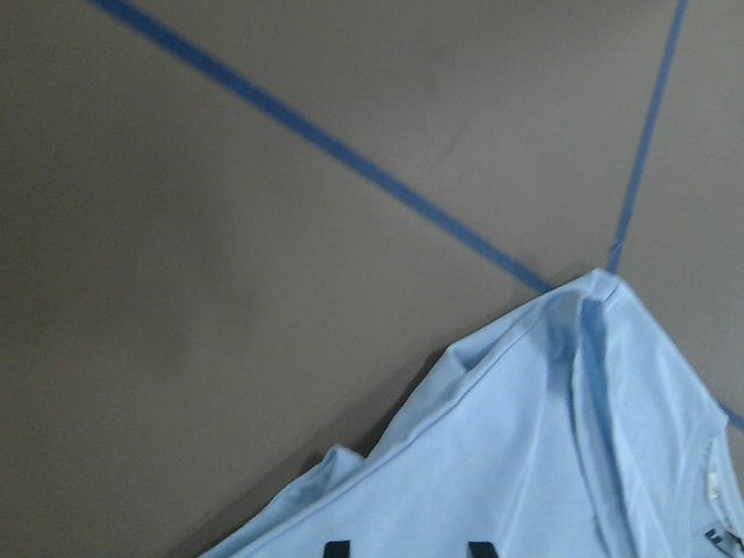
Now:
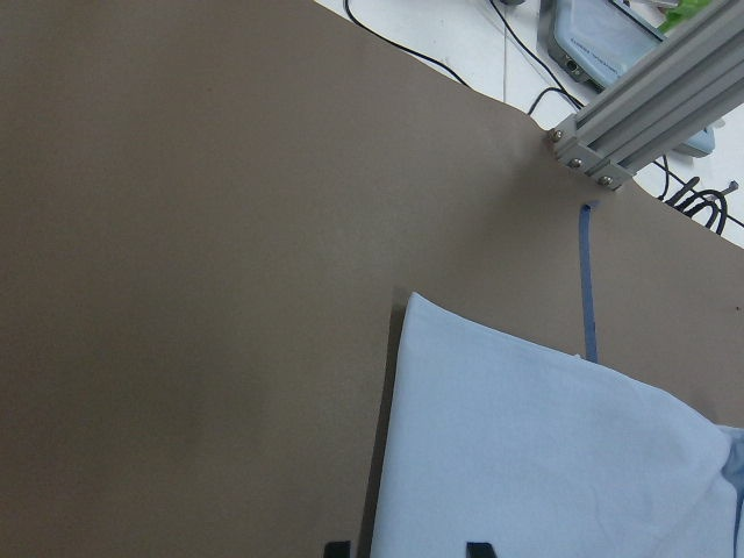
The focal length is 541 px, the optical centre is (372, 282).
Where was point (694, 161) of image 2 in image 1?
out of view
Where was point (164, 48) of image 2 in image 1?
out of view
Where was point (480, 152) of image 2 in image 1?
out of view
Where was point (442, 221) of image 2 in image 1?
out of view
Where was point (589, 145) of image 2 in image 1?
out of view
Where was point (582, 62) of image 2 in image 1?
out of view
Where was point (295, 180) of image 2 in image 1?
out of view
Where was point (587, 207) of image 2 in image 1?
out of view
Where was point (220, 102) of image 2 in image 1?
out of view
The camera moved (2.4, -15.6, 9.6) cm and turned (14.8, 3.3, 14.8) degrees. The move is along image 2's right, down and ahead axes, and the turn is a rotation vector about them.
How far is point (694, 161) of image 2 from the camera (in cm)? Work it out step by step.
Match in image 1: out of view, so can't triangulate
Estimated depth ≈ 77.7 cm
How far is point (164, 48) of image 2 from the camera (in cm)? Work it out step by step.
Match in image 1: out of view, so can't triangulate
Estimated depth ≈ 29.1 cm
